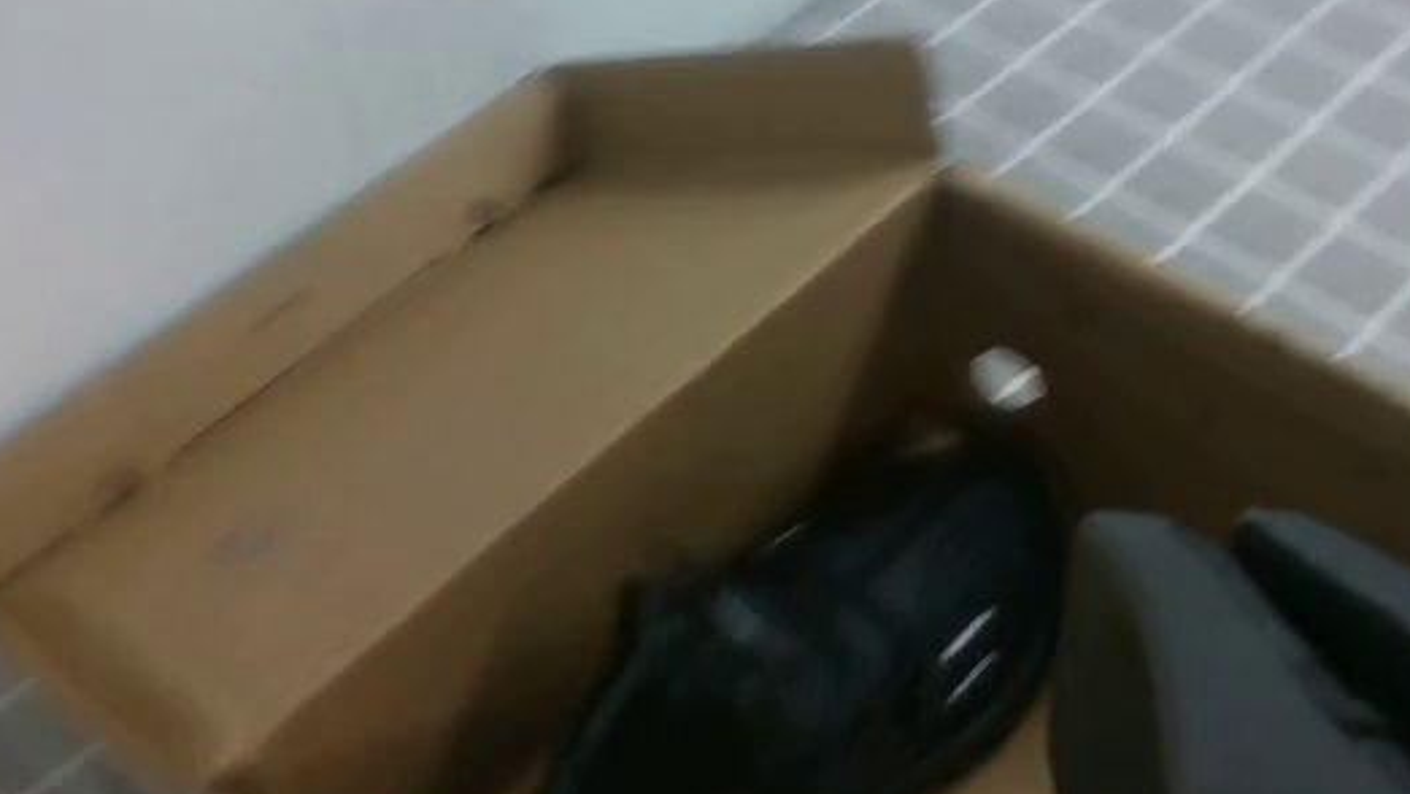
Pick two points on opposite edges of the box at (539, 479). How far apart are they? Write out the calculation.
Real span ≈ 35.9 cm
Edges: (20, 663), (1143, 267)
Span in pixels = √((1143 − 20)² + (663 − 267)²) = 1191 px
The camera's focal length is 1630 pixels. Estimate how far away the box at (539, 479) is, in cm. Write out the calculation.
Distance = focal length × real span ÷ span in pixels = 1630 × 35.9 ÷ 1191 = 49.1 cm
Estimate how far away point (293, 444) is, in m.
0.558
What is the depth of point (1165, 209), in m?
0.699
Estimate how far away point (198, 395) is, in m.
0.601
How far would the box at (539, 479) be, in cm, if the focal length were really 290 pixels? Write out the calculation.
Distance = focal length × real span ÷ span in pixels = 290 × 35.9 ÷ 1191 = 8.7 cm
